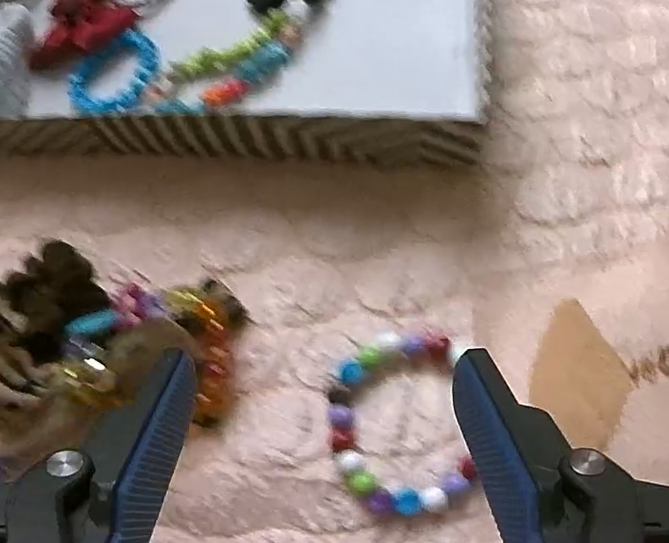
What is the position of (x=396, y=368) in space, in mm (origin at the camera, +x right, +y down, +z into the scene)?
(23, 37, 193)

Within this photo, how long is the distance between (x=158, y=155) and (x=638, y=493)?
240mm

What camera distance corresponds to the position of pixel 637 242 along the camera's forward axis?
0.651 ft

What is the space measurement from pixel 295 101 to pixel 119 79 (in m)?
0.111

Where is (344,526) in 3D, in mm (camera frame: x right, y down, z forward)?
(4, 93, 174)

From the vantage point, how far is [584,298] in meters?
0.193

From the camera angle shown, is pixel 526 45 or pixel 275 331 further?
pixel 526 45

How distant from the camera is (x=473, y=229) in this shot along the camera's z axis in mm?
210

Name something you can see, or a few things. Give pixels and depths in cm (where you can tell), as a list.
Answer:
- multicoloured bead bracelet (407, 501)
- tray (396, 36): 25.3 cm

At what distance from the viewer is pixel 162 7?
289 millimetres

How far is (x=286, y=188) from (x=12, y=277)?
0.439 feet

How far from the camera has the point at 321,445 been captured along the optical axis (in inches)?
7.27

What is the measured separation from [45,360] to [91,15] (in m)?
0.217

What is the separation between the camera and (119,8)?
0.273 meters

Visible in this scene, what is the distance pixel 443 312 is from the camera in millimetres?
200

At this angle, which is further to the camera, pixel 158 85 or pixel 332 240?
pixel 158 85

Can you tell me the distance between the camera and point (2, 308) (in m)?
0.172

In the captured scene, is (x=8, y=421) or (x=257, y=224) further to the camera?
(x=257, y=224)
